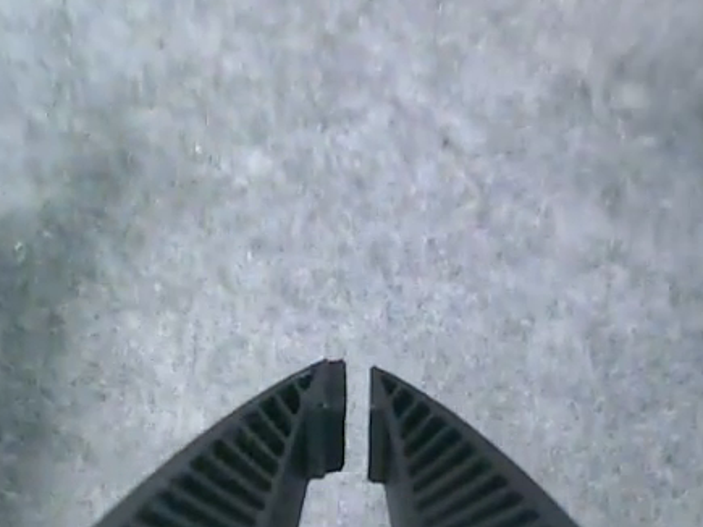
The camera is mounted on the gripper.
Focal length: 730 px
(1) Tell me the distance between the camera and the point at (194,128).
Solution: 11.4 inches
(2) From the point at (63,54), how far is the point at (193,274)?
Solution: 3.9 inches
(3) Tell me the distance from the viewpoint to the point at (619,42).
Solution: 10.7 inches
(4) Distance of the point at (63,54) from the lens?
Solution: 11.6 inches
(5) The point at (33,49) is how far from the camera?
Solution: 11.6 inches
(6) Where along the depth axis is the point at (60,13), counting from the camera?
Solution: 11.6 inches
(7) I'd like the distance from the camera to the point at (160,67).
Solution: 11.4 inches
